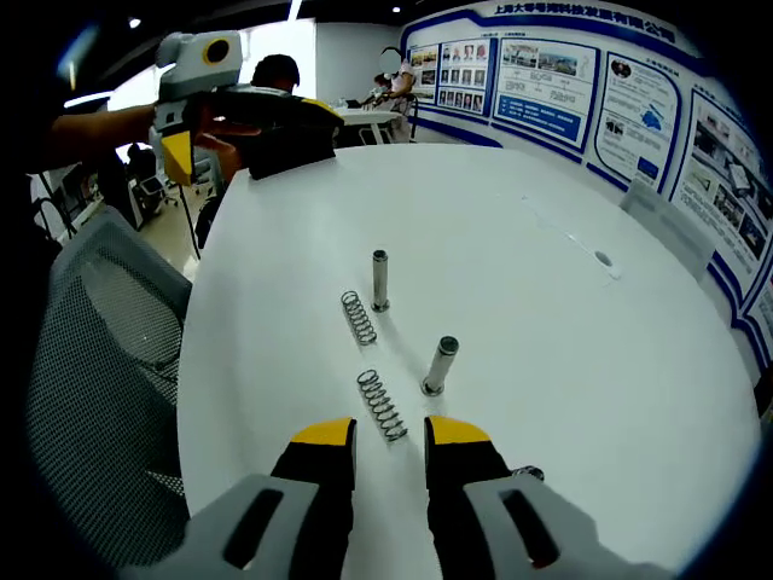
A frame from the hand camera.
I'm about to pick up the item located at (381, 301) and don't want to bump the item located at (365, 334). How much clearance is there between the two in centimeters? 0.9 cm
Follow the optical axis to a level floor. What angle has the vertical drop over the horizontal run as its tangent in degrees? 44°
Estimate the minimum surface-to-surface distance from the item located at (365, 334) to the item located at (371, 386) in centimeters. 2.4 cm
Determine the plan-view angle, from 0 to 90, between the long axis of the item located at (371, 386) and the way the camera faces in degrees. 27°
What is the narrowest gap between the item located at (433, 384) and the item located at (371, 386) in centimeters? 2.5 cm
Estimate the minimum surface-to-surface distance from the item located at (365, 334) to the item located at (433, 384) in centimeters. 5.2 cm
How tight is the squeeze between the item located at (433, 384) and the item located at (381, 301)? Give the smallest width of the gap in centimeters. 7.7 cm
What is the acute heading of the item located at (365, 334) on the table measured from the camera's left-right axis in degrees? 65°
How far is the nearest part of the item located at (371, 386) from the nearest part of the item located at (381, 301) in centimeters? 6.1 cm
